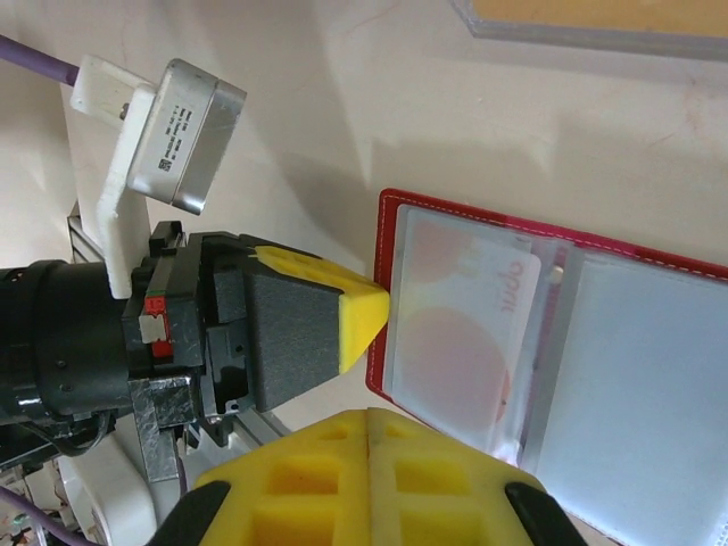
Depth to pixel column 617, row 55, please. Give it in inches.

Approximately 5 in.

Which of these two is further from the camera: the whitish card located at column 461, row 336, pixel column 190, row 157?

The whitish card located at column 461, row 336.

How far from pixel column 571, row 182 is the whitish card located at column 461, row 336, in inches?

Approximately 3 in.

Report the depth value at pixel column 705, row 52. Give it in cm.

Approximately 11 cm.

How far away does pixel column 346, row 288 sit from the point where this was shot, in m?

Approximately 0.18 m.

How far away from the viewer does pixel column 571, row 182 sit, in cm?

Approximately 14 cm.

